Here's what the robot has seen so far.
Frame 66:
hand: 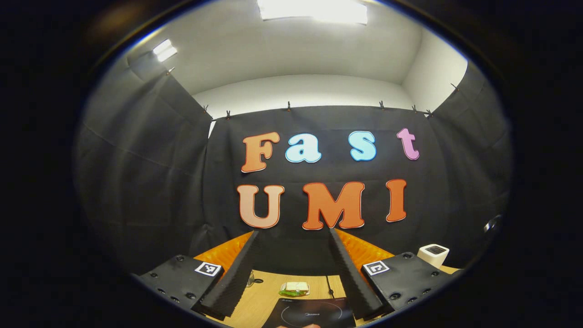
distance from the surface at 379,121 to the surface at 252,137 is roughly 100.2 cm
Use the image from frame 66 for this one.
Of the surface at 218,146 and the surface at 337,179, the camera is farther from the surface at 218,146.
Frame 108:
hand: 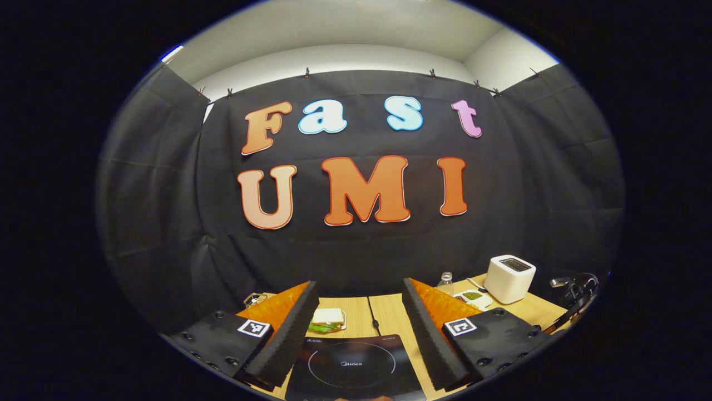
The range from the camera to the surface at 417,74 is 77.6 cm.
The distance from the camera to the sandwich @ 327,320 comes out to 40.7 cm.
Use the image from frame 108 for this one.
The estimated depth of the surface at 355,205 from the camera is 69.9 cm.
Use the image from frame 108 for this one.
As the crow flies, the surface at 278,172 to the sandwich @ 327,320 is 67.3 cm.
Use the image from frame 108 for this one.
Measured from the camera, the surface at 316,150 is 71.7 cm away.
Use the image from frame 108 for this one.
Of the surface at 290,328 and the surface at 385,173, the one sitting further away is the surface at 385,173.
